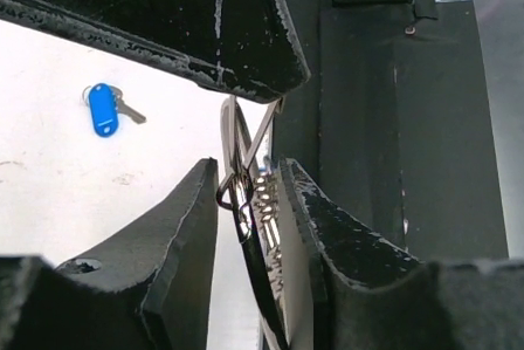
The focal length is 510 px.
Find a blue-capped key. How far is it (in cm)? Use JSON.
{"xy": [98, 96], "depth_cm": 43.2}
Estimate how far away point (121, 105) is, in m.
0.432
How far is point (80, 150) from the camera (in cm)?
42.1
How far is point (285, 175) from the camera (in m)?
0.125
